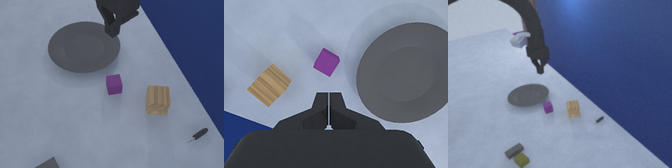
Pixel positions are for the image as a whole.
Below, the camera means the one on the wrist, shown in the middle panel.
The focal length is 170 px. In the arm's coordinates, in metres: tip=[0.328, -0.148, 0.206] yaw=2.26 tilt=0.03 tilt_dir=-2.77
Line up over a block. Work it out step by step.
Block: at (326, 62)
Spot straight below the gripper: (328, 60)
Error right in the image ≈ -0.003 m
Error up in the image ≈ -0.003 m
Image right, in the arm's axes = (cos(yaw), sin(yaw)) = (cos(2.26), sin(2.26)) = (-0.636, 0.772)
Image up, in the arm's axes = (-sin(yaw), cos(yaw)) = (-0.772, -0.636)
Move = error right × image right + error up × image up = -0.003 × (-0.636, 0.772) + (-0.003) × (-0.772, -0.636) = (0.004, 0.000) m
Goal = tip + move = (0.328, -0.148) + (0.004, 0.000) = (0.332, -0.148) m
Distance to move = √(0.004² + 0.000²) = 0.004 m
Lined up before the move (within 0.02 m)? 0.004 < 0.02, so yes
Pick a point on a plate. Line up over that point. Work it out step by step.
Plate: at (410, 72)
Spot straight below the gripper: (328, 60)
Error right in the image ≈ 0.148 m
Error up in the image ≈ -0.030 m
Image right, in the arm's axes = (cos(yaw), sin(yaw)) = (cos(2.26), sin(2.26)) = (-0.636, 0.772)
Image up, in the arm's axes = (-sin(yaw), cos(yaw)) = (-0.772, -0.636)
Move = error right × image right + error up × image up = 0.148 × (-0.636, 0.772) + (-0.030) × (-0.772, -0.636) = (-0.071, 0.133) m
Goal = tip + move = (0.328, -0.148) + (-0.071, 0.133) = (0.257, -0.015) m
Distance to move = √((-0.071)² + 0.133²) = 0.151 m
Lined up before the move (within 0.02 m)? 0.151 ≥ 0.02, so no
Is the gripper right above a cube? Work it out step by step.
Cube: at (269, 85)
Spot straight below the gripper: (328, 60)
Error right in the image ≈ -0.092 m
Error up in the image ≈ -0.038 m
Image right, in the arm's axes = (cos(yaw), sin(yaw)) = (cos(2.26), sin(2.26)) = (-0.636, 0.772)
Image up, in the arm's axes = (-sin(yaw), cos(yaw)) = (-0.772, -0.636)
Move = error right × image right + error up × image up = -0.092 × (-0.636, 0.772) + (-0.038) × (-0.772, -0.636) = (0.088, -0.047) m
Goal = tip + move = (0.328, -0.148) + (0.088, -0.047) = (0.416, -0.195) m
Distance to move = √(0.088² + (-0.047)²) = 0.100 m
Lined up (within 0.02 m)? 0.100 ≥ 0.02, so no
